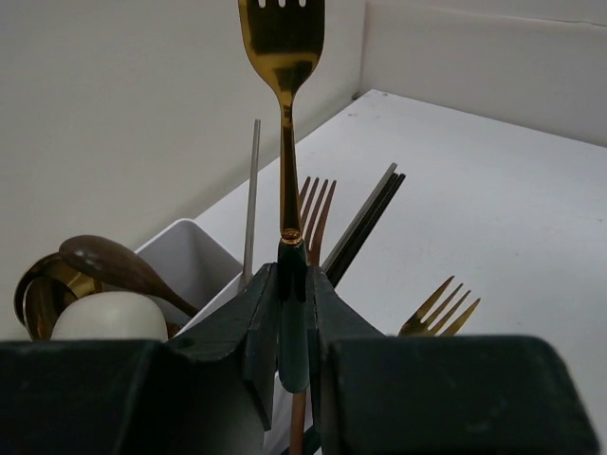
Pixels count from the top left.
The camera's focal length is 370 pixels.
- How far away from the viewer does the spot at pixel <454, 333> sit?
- ~32 cm
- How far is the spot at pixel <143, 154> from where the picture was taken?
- ~36 cm
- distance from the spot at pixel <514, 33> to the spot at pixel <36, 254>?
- ~64 cm
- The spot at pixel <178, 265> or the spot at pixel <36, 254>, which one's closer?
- the spot at pixel <178, 265>
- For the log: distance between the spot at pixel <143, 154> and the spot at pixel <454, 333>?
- ~34 cm
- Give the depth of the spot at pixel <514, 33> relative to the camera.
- ~52 cm
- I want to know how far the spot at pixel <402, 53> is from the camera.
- ~62 cm
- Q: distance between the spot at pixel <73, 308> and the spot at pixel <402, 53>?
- ~63 cm
